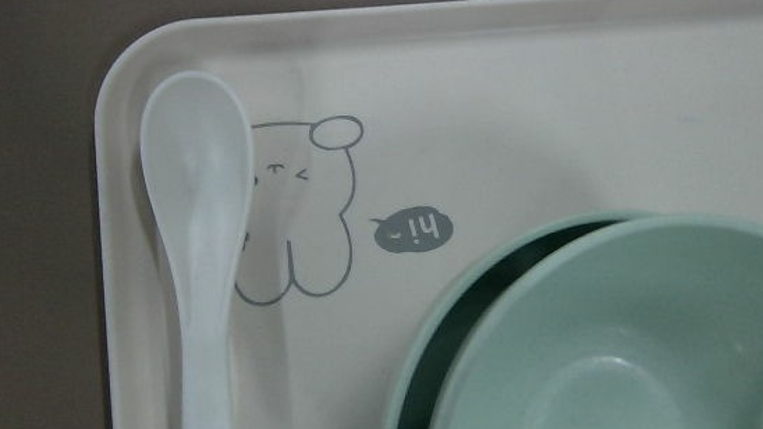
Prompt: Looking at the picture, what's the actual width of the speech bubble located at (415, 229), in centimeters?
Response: 1.6

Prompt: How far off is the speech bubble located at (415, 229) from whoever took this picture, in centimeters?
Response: 23.2

